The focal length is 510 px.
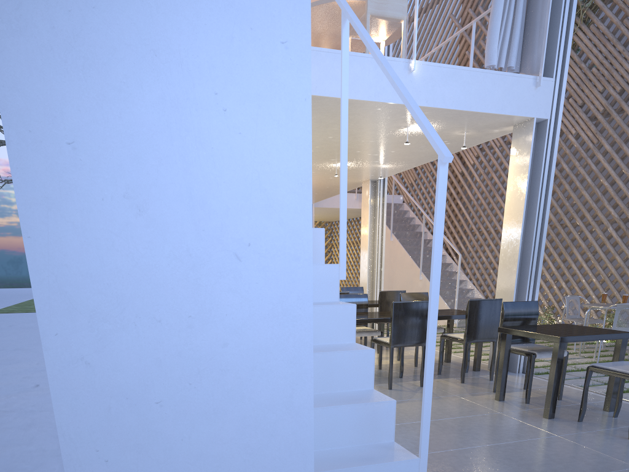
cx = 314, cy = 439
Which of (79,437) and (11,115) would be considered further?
(79,437)

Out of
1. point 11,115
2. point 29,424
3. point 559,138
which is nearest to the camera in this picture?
point 11,115

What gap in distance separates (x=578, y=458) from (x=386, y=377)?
4.28ft

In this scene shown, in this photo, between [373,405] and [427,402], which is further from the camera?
[373,405]

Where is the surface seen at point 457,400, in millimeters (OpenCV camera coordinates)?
(637, -173, 2253)

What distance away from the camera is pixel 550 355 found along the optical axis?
214 cm

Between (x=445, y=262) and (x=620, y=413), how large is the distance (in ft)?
13.4

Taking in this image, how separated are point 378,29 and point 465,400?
1.73 meters

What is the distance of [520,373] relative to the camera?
2.79 metres

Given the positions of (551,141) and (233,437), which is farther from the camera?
(551,141)

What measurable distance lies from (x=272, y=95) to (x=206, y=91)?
0.04 meters

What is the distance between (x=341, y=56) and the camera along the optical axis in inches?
45.4

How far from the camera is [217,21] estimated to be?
0.31 metres

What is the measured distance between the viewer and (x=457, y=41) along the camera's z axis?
5157 mm

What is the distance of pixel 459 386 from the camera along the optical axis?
252cm

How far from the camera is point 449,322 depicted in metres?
3.06

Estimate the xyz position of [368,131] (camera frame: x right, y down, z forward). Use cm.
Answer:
(28, -159, 262)

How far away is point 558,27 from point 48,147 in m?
2.91

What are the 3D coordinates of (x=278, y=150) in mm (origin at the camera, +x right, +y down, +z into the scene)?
(-25, -199, 347)

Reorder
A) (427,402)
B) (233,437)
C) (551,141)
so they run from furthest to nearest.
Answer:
1. (551,141)
2. (427,402)
3. (233,437)

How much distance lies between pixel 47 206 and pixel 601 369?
1918mm

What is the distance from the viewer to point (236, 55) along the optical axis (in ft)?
1.06

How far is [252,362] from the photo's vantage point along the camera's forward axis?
1.27ft
